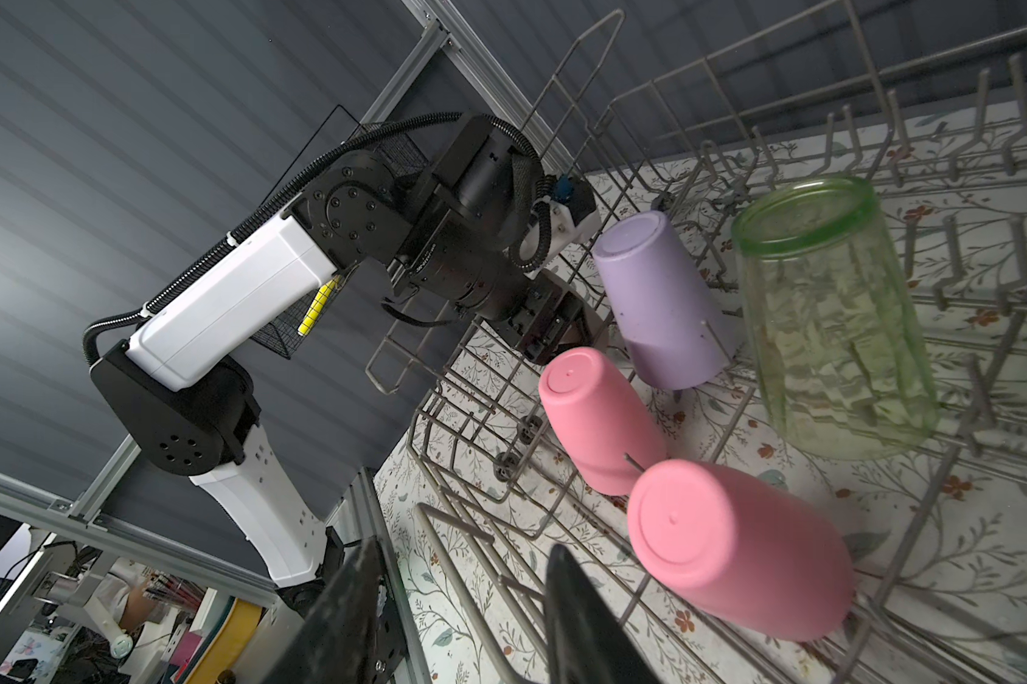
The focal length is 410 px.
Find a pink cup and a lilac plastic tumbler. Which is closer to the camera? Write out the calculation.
Pink cup: at (731, 542), depth ≈ 18.4 cm
Lilac plastic tumbler: at (670, 318), depth ≈ 31.7 cm
Depths: 18.4 < 31.7
Closer: pink cup
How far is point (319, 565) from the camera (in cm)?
50.1
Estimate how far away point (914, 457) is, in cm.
25.8
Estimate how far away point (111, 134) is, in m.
0.611
